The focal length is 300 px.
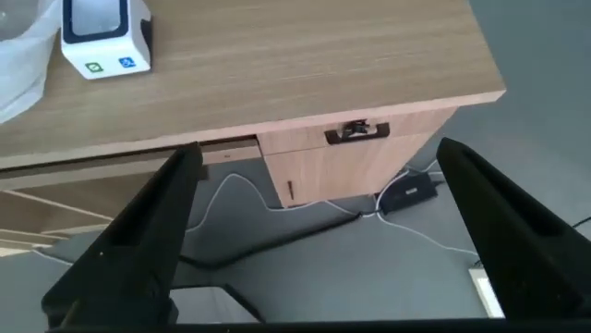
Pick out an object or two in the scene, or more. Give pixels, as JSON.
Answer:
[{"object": "drawer lock", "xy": [355, 131]}]

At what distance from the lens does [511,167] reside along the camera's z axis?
3.686ft

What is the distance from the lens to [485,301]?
94.3 cm

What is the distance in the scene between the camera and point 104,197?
2.856 ft
